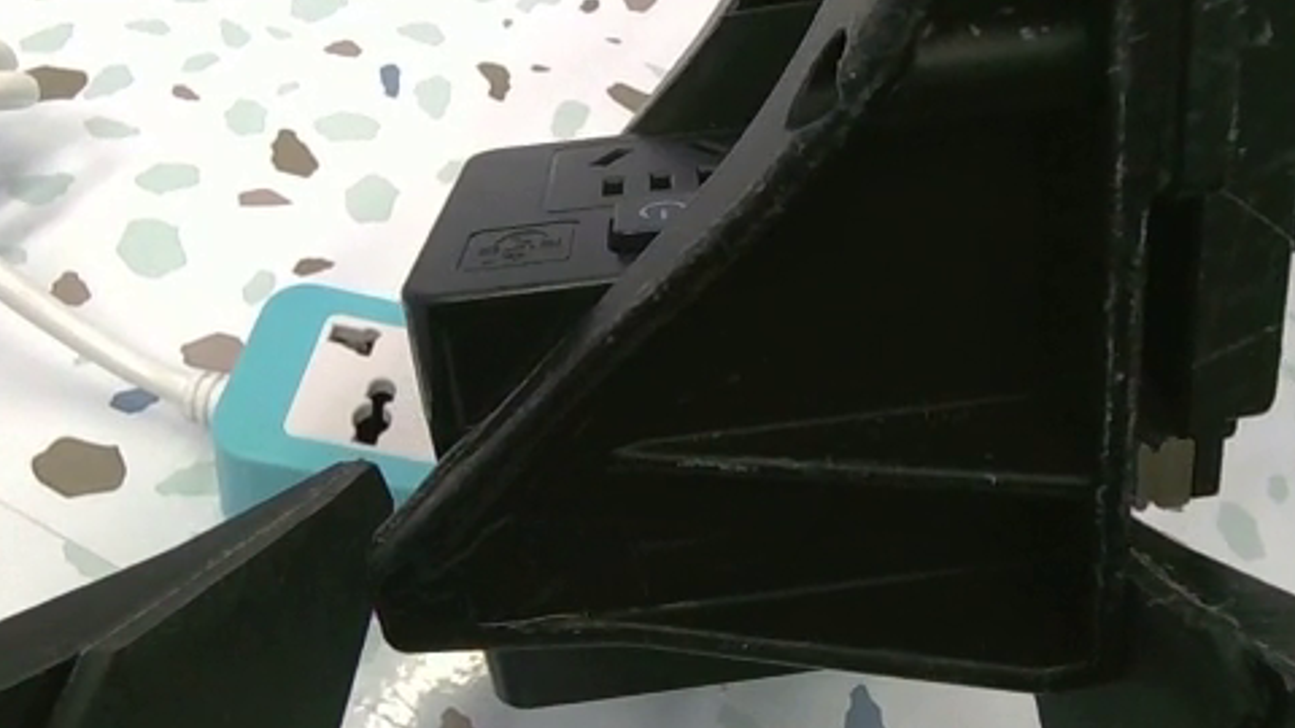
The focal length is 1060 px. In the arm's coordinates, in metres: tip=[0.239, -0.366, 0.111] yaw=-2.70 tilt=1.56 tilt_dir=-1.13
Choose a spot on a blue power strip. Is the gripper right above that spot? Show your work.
Blue power strip: pixel (265, 454)
Where the gripper would land: (690, 486)
Error right in the picture: about -0.075 m
Error up in the picture: about 0.041 m
Picture right, in the arm's axes = (cos(yaw), sin(yaw)) = (cos(-2.70), sin(-2.70)) = (-0.904, -0.427)
Picture up, in the arm's axes = (-sin(yaw), cos(yaw)) = (0.427, -0.904)
Move = error right * picture right + error up * picture up = -0.075 * (-0.904, -0.427) + 0.041 * (0.427, -0.904) = (0.085, -0.005) m
Goal = tip + move = (0.239, -0.366) + (0.085, -0.005) = (0.324, -0.371) m
Length of the move = sqrt(0.085^2 + (-0.005)^2) = 0.085 m
Lined up (within 0.02 m)? 0.085 >= 0.02, so no
